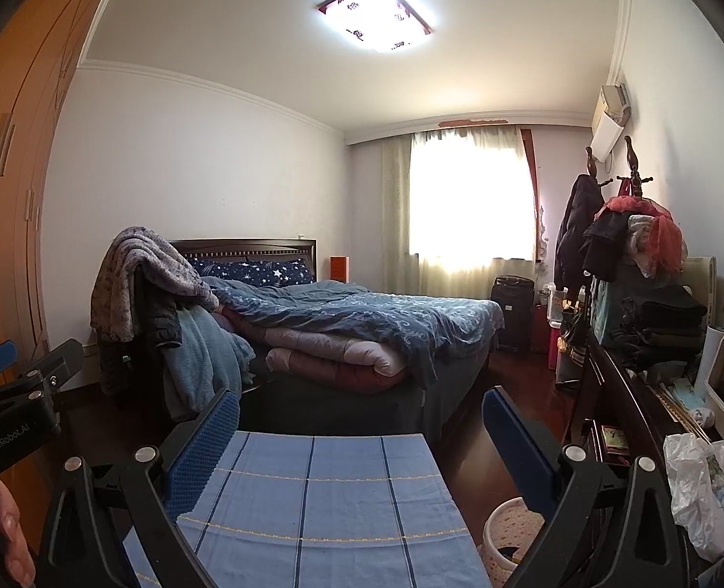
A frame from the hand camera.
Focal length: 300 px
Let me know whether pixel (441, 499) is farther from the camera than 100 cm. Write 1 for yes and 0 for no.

0

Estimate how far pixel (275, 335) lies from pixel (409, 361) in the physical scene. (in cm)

around 55.0 cm

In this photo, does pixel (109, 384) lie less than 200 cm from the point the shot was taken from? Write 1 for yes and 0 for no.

1

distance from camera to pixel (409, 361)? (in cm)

around 84.9 cm

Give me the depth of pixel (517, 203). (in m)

around 2.820 m

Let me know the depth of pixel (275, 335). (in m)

around 1.125 m

